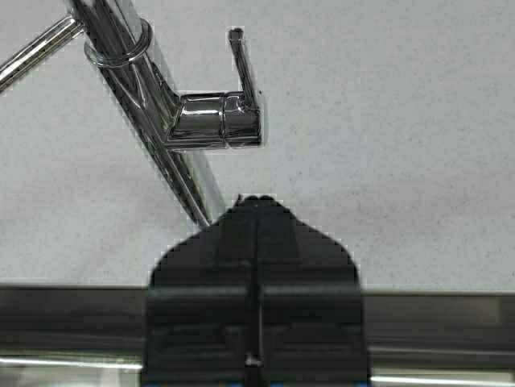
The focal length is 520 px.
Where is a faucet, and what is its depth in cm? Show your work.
Position in the image: (175, 125)
Opposite edges: (60, 20), (247, 146)
Size in the image = √((247 − 60)² + (146 − 20)²) = 225 px
Real size ≈ 11.5 cm
Depth = focal length × real size ÷ size in the image = 520 × 11.5 ÷ 225 = 26.6 cm
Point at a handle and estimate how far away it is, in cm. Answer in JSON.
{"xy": [236, 42], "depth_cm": 23.2}
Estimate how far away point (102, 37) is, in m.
0.240
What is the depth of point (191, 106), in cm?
29.1
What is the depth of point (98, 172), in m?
0.407
